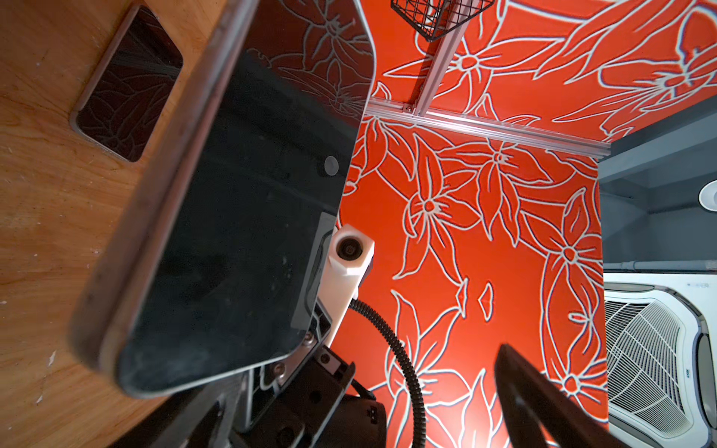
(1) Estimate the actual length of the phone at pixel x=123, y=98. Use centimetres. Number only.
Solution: 14.5
